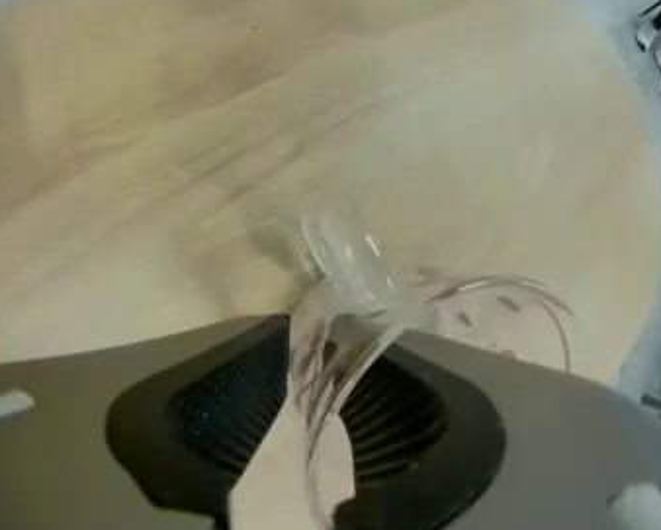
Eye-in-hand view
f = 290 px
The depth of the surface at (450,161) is 6.2 inches.
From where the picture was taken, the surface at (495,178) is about 6.5 inches away.
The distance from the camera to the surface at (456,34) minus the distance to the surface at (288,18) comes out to 0.9 inches.
